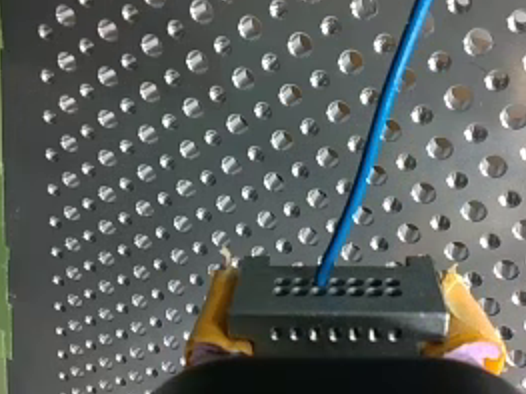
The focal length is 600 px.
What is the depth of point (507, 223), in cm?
22.7
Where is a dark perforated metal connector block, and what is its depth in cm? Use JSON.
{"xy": [375, 315], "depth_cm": 11.0}
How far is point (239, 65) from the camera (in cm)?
23.1
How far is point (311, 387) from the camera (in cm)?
7.8
